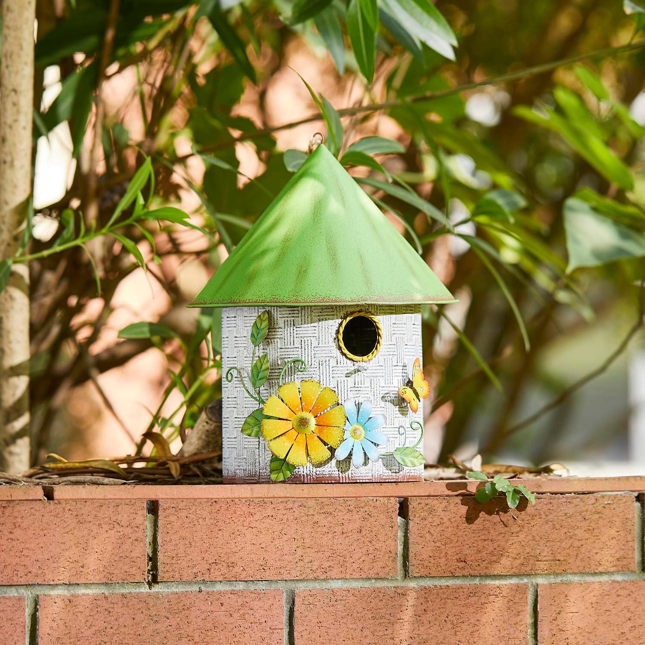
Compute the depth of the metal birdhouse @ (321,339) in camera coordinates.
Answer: 87.5 centimeters from the camera.
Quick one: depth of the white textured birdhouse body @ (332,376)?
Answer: 87.3 centimeters, roughly.
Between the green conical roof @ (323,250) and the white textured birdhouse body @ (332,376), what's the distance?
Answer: Close to 9.8 centimeters.
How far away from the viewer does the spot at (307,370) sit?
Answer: Somewhere near 87.3 centimeters.
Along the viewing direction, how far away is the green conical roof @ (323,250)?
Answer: 87.1 centimeters from the camera.
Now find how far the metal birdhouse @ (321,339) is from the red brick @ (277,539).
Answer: The distance is about 16.1 centimeters.
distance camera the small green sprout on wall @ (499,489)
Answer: 87.7 centimeters or so.
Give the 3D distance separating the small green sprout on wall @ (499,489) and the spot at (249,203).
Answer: It's about 51.0 centimeters.
